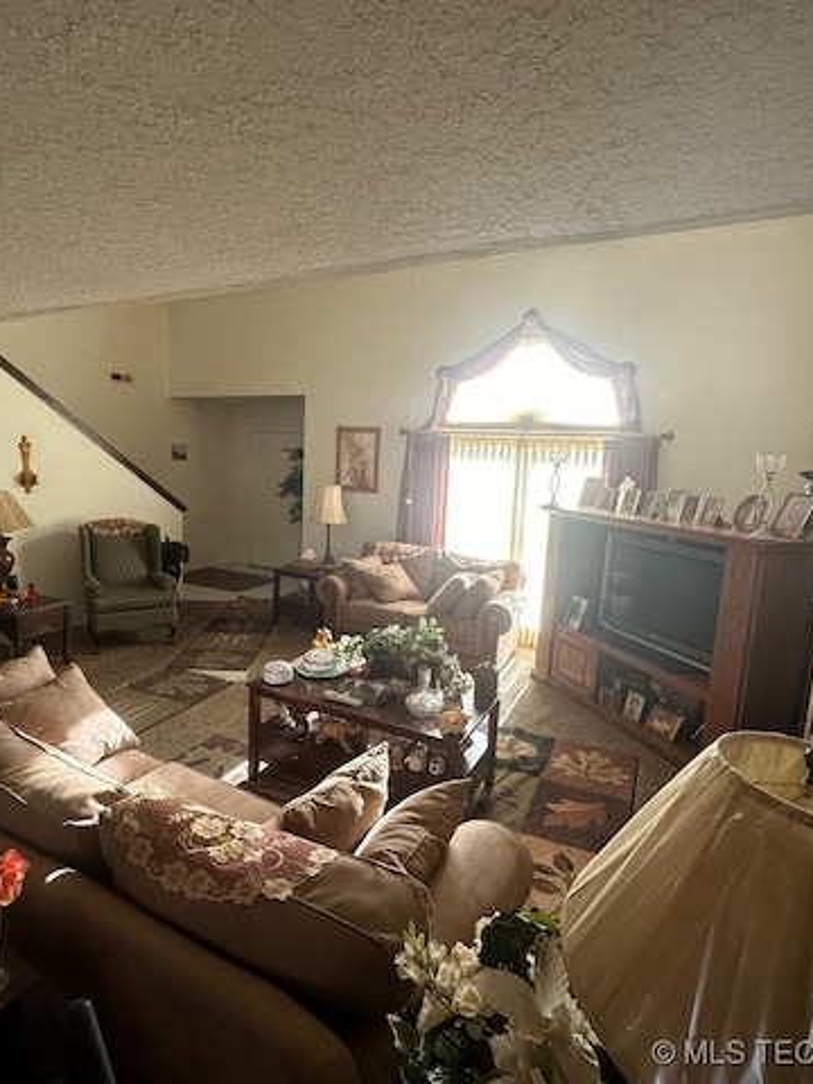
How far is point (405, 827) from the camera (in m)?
1.288
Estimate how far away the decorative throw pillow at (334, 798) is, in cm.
139.6
